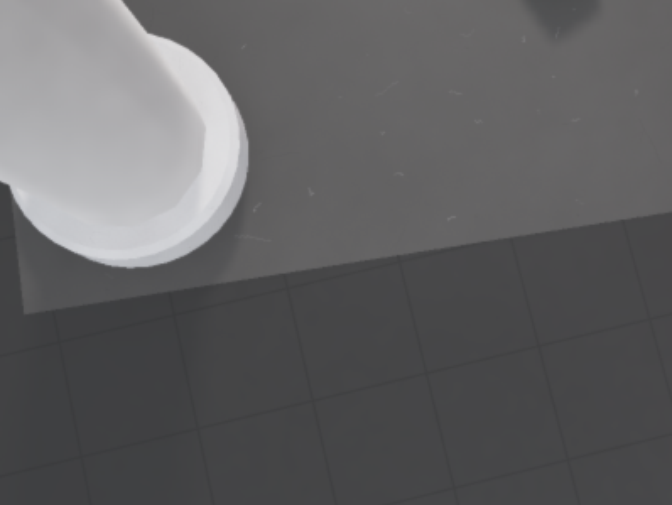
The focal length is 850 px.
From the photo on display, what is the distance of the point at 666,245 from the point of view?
33.2 centimetres

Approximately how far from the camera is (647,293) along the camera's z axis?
32.9 centimetres

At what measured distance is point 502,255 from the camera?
1.107 feet

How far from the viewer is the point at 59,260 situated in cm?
35.5

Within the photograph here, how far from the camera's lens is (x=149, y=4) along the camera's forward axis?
0.372m

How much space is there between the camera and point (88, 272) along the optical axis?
0.353 meters

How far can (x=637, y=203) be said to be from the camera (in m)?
0.336

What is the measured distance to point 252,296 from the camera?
1.130ft
